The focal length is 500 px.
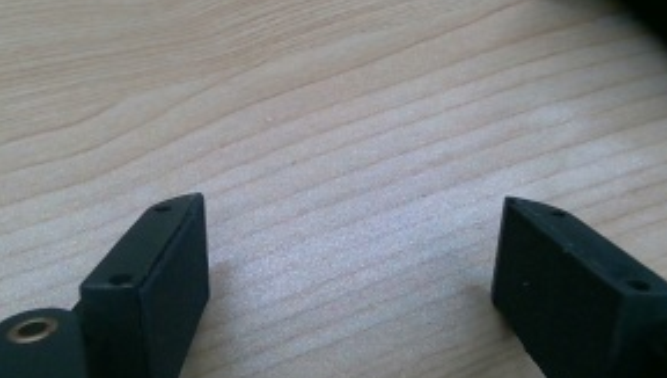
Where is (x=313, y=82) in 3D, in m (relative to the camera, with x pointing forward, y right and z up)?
(0.142, -0.006, 0.030)

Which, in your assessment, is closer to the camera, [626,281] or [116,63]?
[626,281]

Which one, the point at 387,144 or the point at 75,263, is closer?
the point at 75,263

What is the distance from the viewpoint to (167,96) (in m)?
0.137

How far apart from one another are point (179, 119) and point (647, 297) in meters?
0.111

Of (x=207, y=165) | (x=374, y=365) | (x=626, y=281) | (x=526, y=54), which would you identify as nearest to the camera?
(x=626, y=281)

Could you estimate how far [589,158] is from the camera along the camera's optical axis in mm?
133

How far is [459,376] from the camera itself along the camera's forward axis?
0.104 meters

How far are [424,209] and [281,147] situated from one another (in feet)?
0.130

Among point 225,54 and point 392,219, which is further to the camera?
point 225,54

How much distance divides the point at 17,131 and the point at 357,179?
0.090 metres

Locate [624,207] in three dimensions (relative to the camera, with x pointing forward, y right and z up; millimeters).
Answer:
(127, 71, -5)

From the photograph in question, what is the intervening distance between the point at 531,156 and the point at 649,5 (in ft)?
0.244

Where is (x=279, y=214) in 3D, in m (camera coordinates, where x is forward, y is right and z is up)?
(0.121, -0.013, -0.006)

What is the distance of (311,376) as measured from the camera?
0.102m

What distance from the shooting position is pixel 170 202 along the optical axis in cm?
8.8

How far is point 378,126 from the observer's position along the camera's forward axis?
135 mm

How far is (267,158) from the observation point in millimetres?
128

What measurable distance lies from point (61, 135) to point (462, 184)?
0.342 ft

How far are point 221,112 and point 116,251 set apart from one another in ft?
0.230

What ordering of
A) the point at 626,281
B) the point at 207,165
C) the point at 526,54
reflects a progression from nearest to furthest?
the point at 626,281
the point at 207,165
the point at 526,54

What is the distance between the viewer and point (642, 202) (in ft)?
0.418

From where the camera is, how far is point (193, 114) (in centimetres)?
13.4
